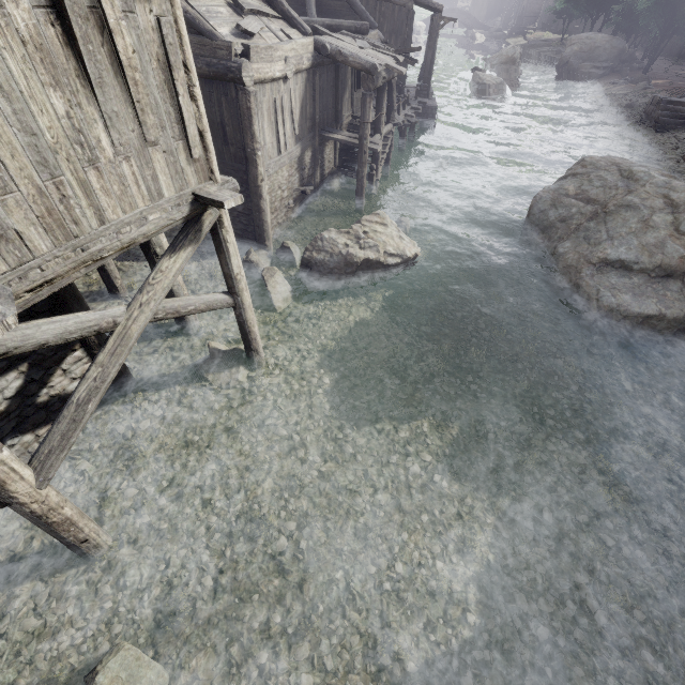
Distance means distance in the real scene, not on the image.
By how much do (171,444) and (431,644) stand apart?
19.5ft

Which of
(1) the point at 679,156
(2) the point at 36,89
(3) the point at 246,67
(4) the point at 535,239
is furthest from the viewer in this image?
(1) the point at 679,156

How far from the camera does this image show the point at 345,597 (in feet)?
18.7

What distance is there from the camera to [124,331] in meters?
5.09

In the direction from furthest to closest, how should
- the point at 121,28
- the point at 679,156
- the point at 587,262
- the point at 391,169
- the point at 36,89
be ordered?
the point at 679,156 → the point at 391,169 → the point at 587,262 → the point at 121,28 → the point at 36,89

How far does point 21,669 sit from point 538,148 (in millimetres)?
32404

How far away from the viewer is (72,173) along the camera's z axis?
3.86 metres

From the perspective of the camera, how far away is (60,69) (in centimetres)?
349

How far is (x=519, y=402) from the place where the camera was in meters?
8.77

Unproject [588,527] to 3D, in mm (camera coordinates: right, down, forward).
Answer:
(4791, 3601, 6680)

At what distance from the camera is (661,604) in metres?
5.82

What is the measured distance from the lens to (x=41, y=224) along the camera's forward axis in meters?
3.72

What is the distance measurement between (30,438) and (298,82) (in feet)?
42.3

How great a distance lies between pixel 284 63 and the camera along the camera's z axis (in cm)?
1068

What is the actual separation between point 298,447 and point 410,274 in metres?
7.80

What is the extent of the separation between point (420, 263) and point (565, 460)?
8147 mm

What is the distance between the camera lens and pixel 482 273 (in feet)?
42.5

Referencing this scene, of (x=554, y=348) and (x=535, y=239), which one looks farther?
(x=535, y=239)

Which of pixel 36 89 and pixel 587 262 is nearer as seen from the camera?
pixel 36 89

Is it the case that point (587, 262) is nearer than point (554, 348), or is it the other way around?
point (554, 348)

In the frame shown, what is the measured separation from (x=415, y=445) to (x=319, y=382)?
9.14ft

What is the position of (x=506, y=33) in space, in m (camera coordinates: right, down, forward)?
(34.51, -64.86, 71.94)

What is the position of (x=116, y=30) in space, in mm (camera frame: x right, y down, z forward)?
(-2507, -3455, 3793)
